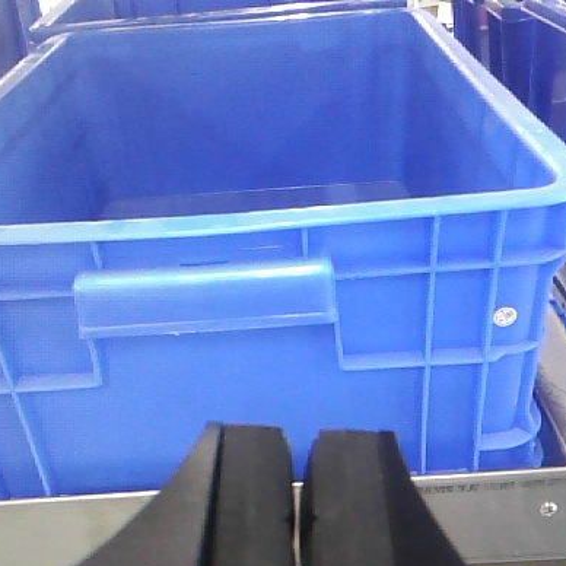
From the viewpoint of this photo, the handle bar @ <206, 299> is 11in away.
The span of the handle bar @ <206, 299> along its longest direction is 4in.
